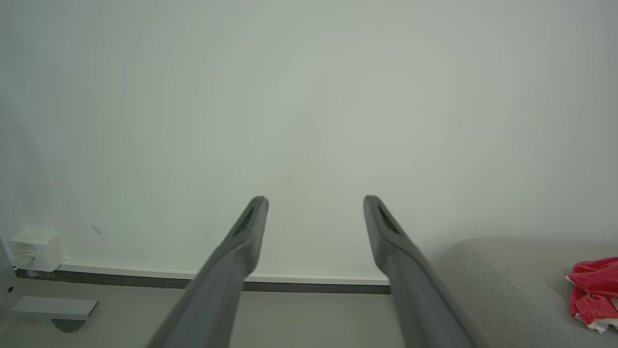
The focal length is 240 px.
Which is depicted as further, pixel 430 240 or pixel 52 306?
pixel 430 240

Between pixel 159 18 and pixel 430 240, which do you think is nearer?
pixel 159 18

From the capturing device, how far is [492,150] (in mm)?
639

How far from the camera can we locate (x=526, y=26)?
20.57 inches

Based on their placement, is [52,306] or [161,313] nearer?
[52,306]

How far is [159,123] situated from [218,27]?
0.742ft

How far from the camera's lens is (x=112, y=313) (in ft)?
1.78

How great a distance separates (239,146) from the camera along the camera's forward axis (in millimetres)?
533

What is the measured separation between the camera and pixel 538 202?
2.421ft

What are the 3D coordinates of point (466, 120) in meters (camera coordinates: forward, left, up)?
(0.593, -0.409, 0.124)

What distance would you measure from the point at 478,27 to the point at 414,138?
28.1cm

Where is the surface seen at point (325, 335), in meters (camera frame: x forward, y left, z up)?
(0.607, -0.052, -0.432)

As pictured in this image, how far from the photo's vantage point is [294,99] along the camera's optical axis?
1.687 ft

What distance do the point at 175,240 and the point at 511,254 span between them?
31.10 inches

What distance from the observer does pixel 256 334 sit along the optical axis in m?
0.58

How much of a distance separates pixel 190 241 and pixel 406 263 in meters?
0.64

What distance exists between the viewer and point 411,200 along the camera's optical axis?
661 millimetres
